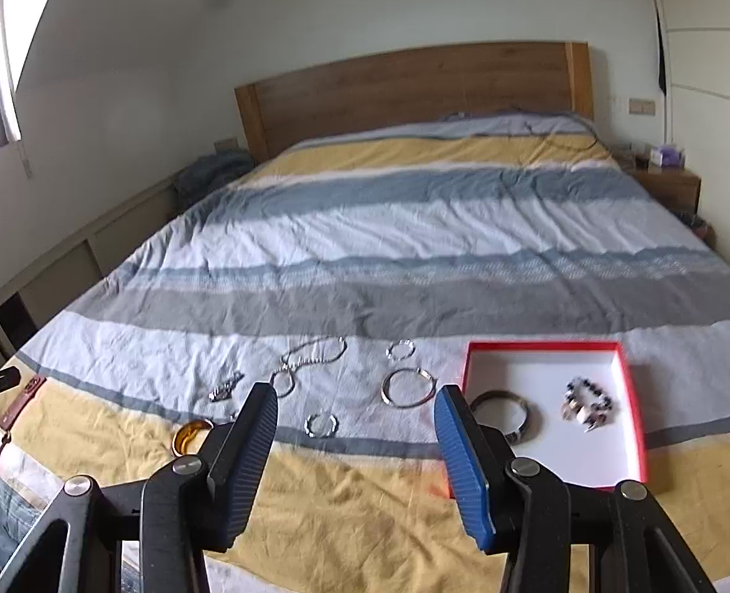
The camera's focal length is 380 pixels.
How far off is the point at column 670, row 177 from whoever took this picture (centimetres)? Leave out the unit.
127.7
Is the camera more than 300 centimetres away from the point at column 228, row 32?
No
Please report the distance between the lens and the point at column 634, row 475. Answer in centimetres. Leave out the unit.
28.9
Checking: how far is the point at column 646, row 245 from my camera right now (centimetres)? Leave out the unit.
65.5
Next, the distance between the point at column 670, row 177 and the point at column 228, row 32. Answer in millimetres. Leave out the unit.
2391
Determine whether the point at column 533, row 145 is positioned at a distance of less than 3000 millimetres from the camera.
Yes
